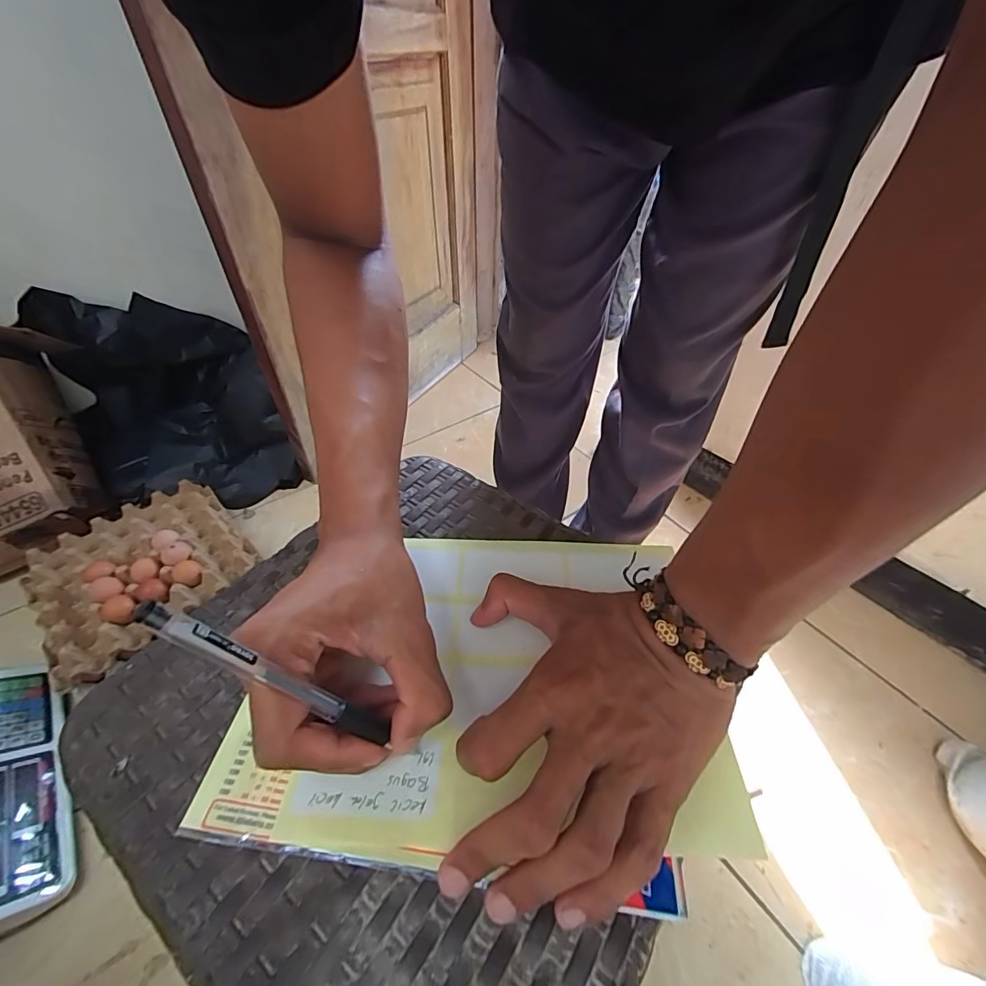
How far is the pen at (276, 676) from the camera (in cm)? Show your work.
Edges: (136, 607), (389, 737)
Real span across the line of sight ≈ 11.2 cm
Span in pixels = sqrt((389 - 136)^2 + (737 - 607)^2) = 284 px
Focal length ≈ 460 px
Depth = focal length * real span / span in pixels = 460 * 11.2 / 284 = 18.1 cm
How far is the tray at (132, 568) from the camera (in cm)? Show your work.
Edges: (42, 645), (253, 544)
Real span across the line of sight ≈ 39.7 cm
Span in pixels = sqrt((253 - 42)^2 + (645 - 544)^2) = 234 px
Depth = focal length * real span / span in pixels = 460 * 39.7 / 234 = 78.0 cm
